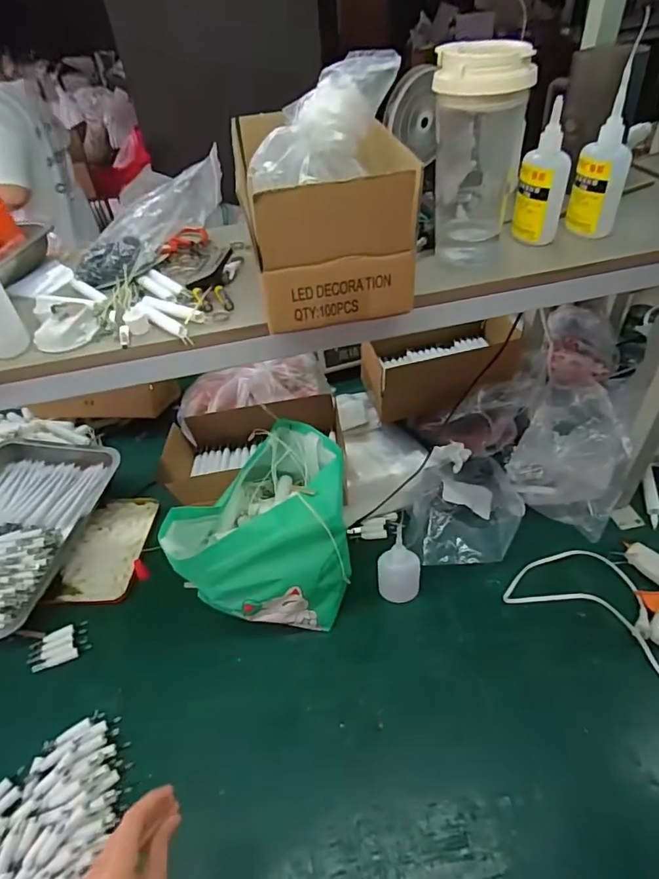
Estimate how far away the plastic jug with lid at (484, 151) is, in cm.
51.7
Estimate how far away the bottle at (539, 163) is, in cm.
53.8
